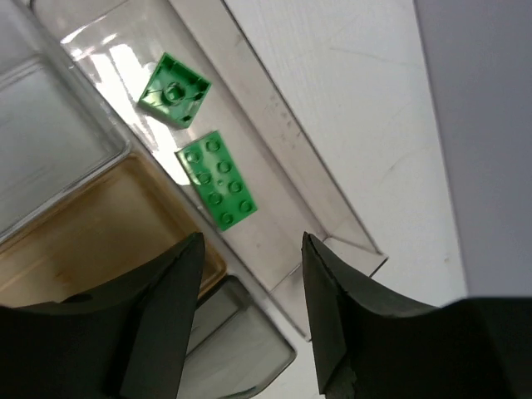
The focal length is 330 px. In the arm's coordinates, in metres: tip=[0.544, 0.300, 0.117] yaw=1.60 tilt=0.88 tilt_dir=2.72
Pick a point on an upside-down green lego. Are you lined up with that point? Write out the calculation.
Upside-down green lego: at (173, 91)
Spot straight below the gripper: (197, 214)
Error right in the picture ≈ -0.019 m
Error up in the picture ≈ 0.078 m
Picture right, in the arm's axes = (cos(yaw), sin(yaw)) = (cos(1.60), sin(1.60)) = (-0.029, 1.000)
Picture up, in the arm's axes = (-sin(yaw), cos(yaw)) = (-1.000, -0.029)
Move = error right × picture right + error up × picture up = -0.019 × (-0.029, 1.000) + 0.078 × (-1.000, -0.029) = (-0.077, -0.021) m
Goal = tip + move = (0.544, 0.300) + (-0.077, -0.021) = (0.467, 0.279) m
Length of the move = √((-0.077)² + (-0.021)²) = 0.080 m
Lined up (within 0.02 m)? 0.080 ≥ 0.02, so no
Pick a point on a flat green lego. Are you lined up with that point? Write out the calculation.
Flat green lego: at (217, 179)
Spot straight below the gripper: (197, 214)
Error right in the picture ≈ 0.012 m
Error up in the picture ≈ 0.025 m
Picture right, in the arm's axes = (cos(yaw), sin(yaw)) = (cos(1.60), sin(1.60)) = (-0.029, 1.000)
Picture up, in the arm's axes = (-sin(yaw), cos(yaw)) = (-1.000, -0.029)
Move = error right × picture right + error up × picture up = 0.012 × (-0.029, 1.000) + 0.025 × (-1.000, -0.029) = (-0.025, 0.011) m
Goal = tip + move = (0.544, 0.300) + (-0.025, 0.011) = (0.519, 0.311) m
Length of the move = √((-0.025)² + 0.011²) = 0.027 m
Lined up (within 0.02 m)? 0.027 ≥ 0.02, so no
